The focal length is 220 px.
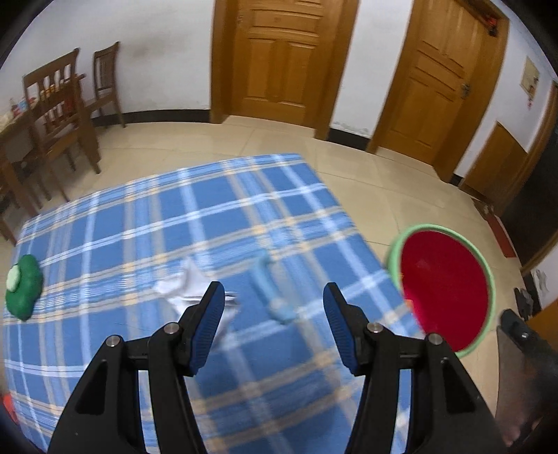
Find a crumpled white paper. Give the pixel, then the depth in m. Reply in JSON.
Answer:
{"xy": [188, 285], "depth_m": 0.165}

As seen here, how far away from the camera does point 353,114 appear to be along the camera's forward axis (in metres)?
1.380

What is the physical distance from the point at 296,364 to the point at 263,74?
1874mm

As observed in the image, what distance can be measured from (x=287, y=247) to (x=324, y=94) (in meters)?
1.627

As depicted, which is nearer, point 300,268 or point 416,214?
point 300,268

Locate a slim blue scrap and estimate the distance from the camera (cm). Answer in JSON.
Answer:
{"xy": [270, 297], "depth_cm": 17.7}

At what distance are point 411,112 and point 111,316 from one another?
7.059 feet

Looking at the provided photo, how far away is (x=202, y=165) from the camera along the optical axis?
30.3 cm

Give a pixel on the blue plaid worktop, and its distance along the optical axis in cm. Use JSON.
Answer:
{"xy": [146, 224], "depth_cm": 22.6}

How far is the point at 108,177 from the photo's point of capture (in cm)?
109.2

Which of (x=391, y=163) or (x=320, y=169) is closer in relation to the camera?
(x=320, y=169)

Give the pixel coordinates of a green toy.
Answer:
(22, 292)

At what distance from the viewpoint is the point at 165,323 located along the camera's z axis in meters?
0.161

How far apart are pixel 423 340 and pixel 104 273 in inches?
10.78

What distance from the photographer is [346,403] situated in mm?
132

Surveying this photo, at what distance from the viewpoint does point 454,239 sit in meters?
0.303

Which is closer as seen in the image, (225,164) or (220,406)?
(220,406)

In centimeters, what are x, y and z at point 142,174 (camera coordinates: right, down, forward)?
(-84.8, -35.8, 113.5)

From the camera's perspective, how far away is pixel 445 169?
1.539m

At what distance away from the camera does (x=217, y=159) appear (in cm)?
127.1

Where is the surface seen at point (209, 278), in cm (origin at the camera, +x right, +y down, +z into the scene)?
(-6.4, 4.5, 19.5)
